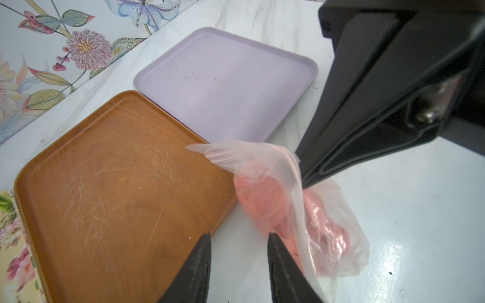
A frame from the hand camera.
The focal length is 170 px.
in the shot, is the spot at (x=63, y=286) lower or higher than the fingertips lower
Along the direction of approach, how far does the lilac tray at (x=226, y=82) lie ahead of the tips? 26.2 centimeters
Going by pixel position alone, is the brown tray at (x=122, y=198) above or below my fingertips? above
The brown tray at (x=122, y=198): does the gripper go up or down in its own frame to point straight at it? down
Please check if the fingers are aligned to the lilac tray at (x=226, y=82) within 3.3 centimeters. no
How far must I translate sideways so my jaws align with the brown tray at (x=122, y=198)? left: 15.8 centimeters
